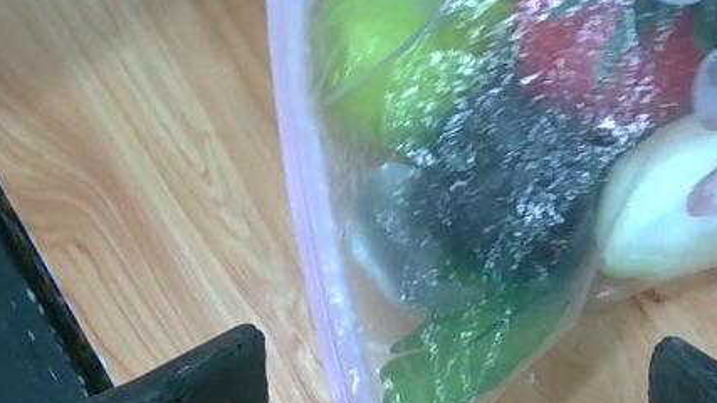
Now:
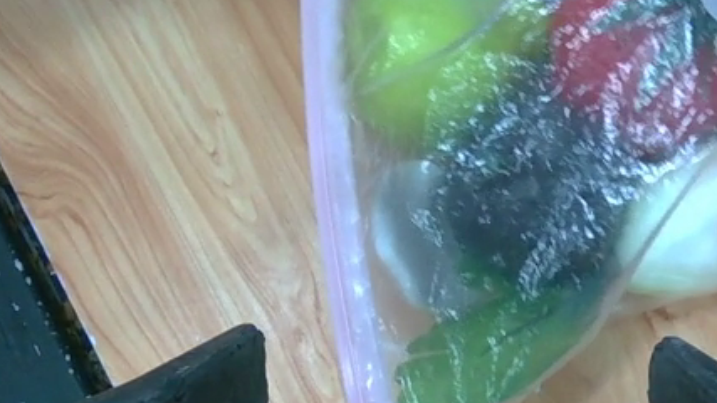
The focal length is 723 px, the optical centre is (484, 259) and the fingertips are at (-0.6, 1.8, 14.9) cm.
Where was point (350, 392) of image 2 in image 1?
[335, 392]
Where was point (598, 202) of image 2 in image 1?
[554, 189]
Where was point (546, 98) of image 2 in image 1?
[496, 90]
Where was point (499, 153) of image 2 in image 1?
[454, 149]
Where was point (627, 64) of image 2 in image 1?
[572, 49]
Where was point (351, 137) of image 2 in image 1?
[323, 146]
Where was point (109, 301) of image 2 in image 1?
[117, 323]
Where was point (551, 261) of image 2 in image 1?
[514, 251]
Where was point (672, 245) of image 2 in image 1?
[645, 226]
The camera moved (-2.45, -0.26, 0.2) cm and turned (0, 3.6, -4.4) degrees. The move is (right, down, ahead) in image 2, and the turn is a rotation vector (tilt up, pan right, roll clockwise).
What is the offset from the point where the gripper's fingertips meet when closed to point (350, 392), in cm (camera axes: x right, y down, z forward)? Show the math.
Same point in image 1: (335, 392)
Lens distortion: small
With the camera's turn undone = (335, 392) rotated by (0, -3.6, 4.4) degrees = (277, 380)
Disparity in x = 277 - 350 = -73 px
Pixels from centre = 277 - 484 = -207 px
Depth = (focal length · move right - pixels from centre · move ahead) / disparity = (723 · (-2.45) - (-207) · 0.2) / (-73) = (-1771.35 - (-41.4)) / (-73) = -1729.95 / (-73) = 23.7 cm
Right of the camera = (x - centre x) · depth / focal length = (350 - 484) · 23.7 / 723 = -4.4 cm
Down from the camera = (y - centre y) · depth / focal length = (392 - 259) · 23.7 / 723 = 4.4 cm
From the fingertips = (right, down, depth) - fingertips = (-4.4, 4.4, 23.7) - (-0.6, 1.8, 14.9) = (-3.8, 2.6, 8.8) cm
Between the fingers? no
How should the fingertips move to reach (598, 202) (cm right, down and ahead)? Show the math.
Same point in image 1: (554, 189)
Lens distortion: small
With the camera's turn undone = (554, 189) rotated by (0, -3.6, 4.4) degrees = (514, 193)
Disparity in x = 514 - 598 = -84 px
Pixels from centre = 514 - 484 = 30 px
Depth = (focal length · move right - pixels from centre · move ahead) / disparity = (723 · (-2.45) - 30 · 0.2) / (-84) = (-1771.35 - 6) / (-84) = -1777.35 / (-84) = 21.2 cm
Right of the camera = (x - centre x) · depth / focal length = (598 - 484) · 21.2 / 723 = 3.3 cm
Down from the camera = (y - centre y) · depth / focal length = (202 - 259) · 21.2 / 723 = -1.7 cm
From the fingertips = (right, down, depth) - fingertips = (3.3, -1.7, 21.2) - (-0.6, 1.8, 14.9) = (3.9, -3.5, 6.3) cm
Between the fingers? no
